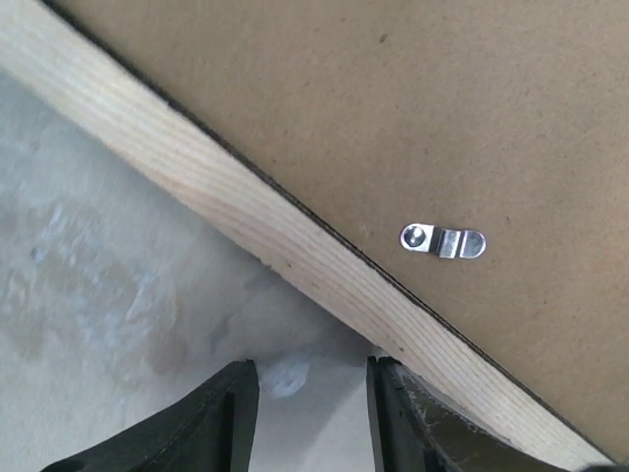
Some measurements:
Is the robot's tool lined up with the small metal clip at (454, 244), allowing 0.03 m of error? no
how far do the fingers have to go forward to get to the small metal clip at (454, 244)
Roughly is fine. about 2 cm
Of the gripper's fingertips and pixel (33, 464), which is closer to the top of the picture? the gripper's fingertips
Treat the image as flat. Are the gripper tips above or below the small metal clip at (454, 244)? below
